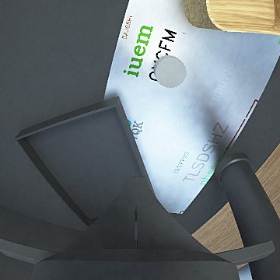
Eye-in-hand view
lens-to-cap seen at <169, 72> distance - 23.5 cm.
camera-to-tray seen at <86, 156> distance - 33.9 cm.
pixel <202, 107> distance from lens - 29.1 cm.
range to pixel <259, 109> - 29.3 cm.
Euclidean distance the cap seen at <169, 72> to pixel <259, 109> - 19.4 cm.
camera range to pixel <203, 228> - 198.4 cm.
